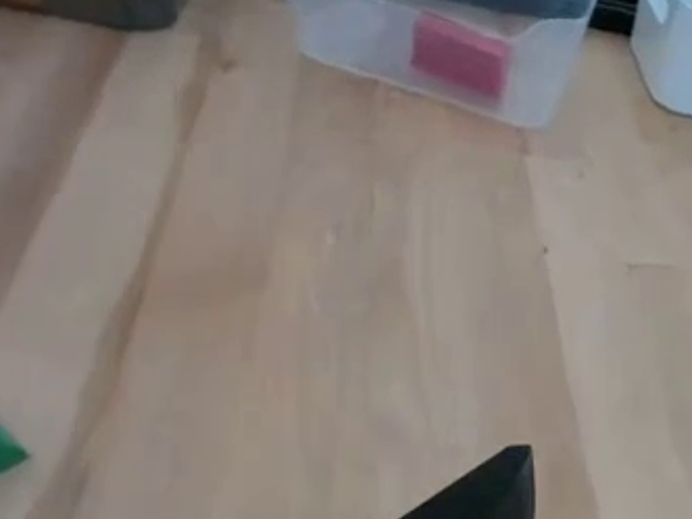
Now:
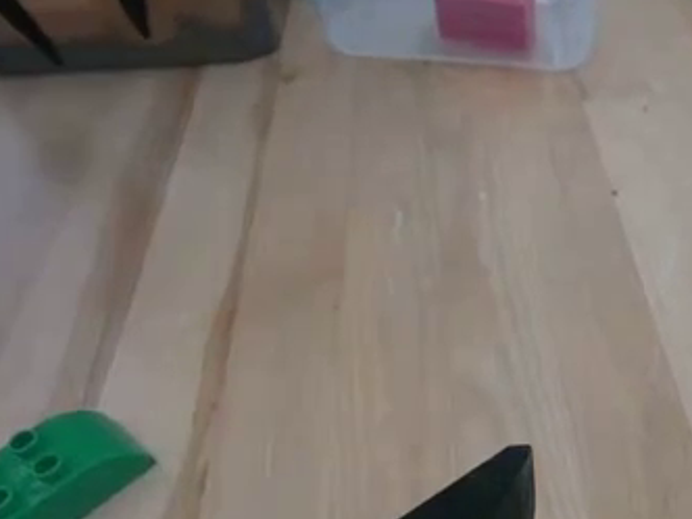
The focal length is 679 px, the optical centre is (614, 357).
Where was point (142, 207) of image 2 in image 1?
[40, 170]
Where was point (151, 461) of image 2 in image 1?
[22, 455]
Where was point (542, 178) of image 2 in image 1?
[478, 222]
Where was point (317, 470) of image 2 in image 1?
[216, 486]
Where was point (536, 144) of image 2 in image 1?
[475, 188]
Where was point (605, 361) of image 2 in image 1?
[520, 414]
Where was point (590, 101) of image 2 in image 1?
[531, 155]
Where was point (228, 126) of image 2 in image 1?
[152, 101]
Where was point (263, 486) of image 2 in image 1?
[154, 497]
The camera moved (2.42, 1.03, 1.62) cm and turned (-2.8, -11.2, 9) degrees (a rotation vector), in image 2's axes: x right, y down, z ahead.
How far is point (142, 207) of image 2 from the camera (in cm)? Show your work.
In image 1: (40, 170)
Lens distortion: too large to triangulate
Depth by eye ≈ 33.1 cm
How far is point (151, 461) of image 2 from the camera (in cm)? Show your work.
In image 1: (22, 455)
Lens distortion: too large to triangulate
Depth by eye ≈ 24.1 cm
